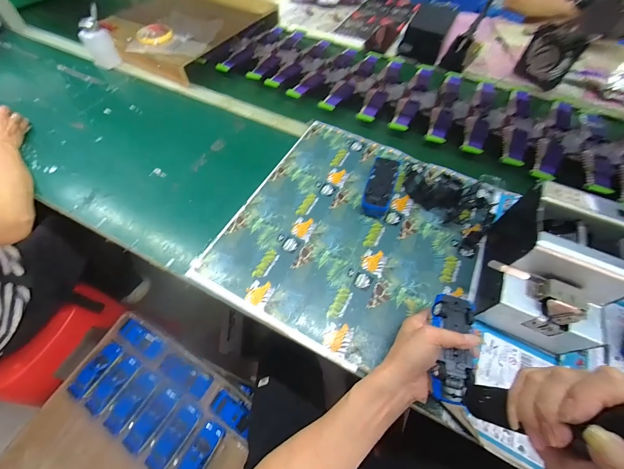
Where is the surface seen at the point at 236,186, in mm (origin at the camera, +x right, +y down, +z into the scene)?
(-155, -100, 574)

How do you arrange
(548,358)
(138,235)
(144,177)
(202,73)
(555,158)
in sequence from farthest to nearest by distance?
(202,73), (555,158), (144,177), (138,235), (548,358)

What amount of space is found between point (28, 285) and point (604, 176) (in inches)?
49.35

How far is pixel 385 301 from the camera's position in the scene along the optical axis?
44.9 cm

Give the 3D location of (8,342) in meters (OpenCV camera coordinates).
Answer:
(-0.624, 0.222, 0.573)

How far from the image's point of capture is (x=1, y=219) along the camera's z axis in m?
0.47

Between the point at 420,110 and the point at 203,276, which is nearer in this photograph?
the point at 203,276

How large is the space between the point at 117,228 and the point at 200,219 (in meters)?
0.15

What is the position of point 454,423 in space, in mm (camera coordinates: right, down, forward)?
(187, 247, 364)

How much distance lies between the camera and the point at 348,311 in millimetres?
440

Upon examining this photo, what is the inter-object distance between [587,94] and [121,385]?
1.57m

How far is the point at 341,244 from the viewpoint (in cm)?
50.5

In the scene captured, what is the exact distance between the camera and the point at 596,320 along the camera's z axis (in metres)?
0.36

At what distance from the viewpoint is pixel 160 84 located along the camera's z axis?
2.450 ft

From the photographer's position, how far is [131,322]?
2.429 ft

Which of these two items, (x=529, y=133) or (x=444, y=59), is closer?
(x=529, y=133)

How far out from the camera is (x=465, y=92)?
0.75 metres

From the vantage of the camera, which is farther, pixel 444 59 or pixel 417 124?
pixel 444 59

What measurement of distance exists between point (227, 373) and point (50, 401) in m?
0.41

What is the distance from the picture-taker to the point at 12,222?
479 millimetres

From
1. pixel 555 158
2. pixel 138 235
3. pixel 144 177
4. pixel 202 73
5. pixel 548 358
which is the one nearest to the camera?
pixel 548 358

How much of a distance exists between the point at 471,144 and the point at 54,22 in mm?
1463

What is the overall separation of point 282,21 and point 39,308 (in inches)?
43.00
